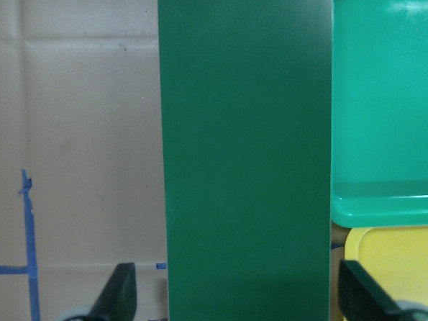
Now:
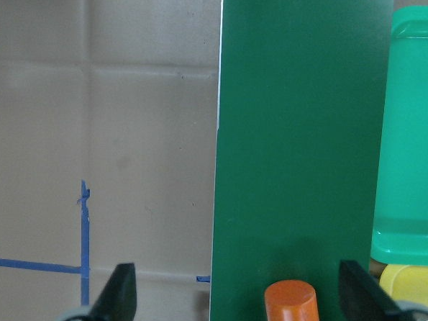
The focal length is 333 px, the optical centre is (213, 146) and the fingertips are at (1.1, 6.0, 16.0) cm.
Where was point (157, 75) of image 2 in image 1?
[98, 49]
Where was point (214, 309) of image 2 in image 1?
[173, 302]
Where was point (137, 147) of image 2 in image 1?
[80, 129]
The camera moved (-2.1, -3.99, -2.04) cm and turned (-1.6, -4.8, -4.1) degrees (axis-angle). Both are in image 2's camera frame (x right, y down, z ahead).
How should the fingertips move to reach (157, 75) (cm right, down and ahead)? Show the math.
Same point in image 1: (98, 49)
Lens distortion: small
With the camera's turn undone = (98, 49) rotated by (1.6, 4.8, 4.1) degrees = (135, 34)
Parallax in y = 34 − 75 = -41 px
Pixels from centre = 34 − 146 = -112 px
Depth = (focal length × move down − pixels from centre × move ahead) ÷ parallax = (333 × (-3.99) − (-112) × (-2.04)) ÷ (-41) = (-1328.67 − 228.48) ÷ (-41) = -1557.15 ÷ (-41) = 38.0 cm
Right of the camera = (x − centre x) × depth ÷ focal length = (157 − 213) × 38.0 ÷ 333 = -6.4 cm
Down from the camera = (y − centre y) × depth ÷ focal length = (75 − 146) × 38.0 ÷ 333 = -8.1 cm
From the fingertips = (right, down, depth) − fingertips = (-6.4, -8.1, 38.0) − (1.1, 6.0, 16.0) = (-7.5, -14.1, 22.0) cm
Is that point where the fingertips would close? no
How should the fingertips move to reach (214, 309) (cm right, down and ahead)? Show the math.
Same point in image 1: (173, 302)
Lens distortion: small
With the camera's turn undone = (173, 302) rotated by (1.6, 4.8, 4.1) degrees = (191, 287)
Parallax in x = 191 − 214 = -23 px
Pixels from centre = 191 − 213 = -22 px
Depth = (focal length × move right − pixels from centre × move ahead) ÷ parallax = (333 × (-2.1) − (-22) × (-2.04)) ÷ (-23) = (-699.3 − 44.88) ÷ (-23) = -744.18 ÷ (-23) = 32.4 cm
Right of the camera = (x − centre x) × depth ÷ focal length = (214 − 213) × 32.4 ÷ 333 = 0.1 cm
Down from the camera = (y − centre y) × depth ÷ focal length = (309 − 146) × 32.4 ÷ 333 = 15.9 cm
From the fingertips = (right, down, depth) − fingertips = (0.1, 15.9, 32.4) − (1.1, 6.0, 16.0) = (-1.0, 9.9, 16.4) cm
Is that point where the fingertips would close? no
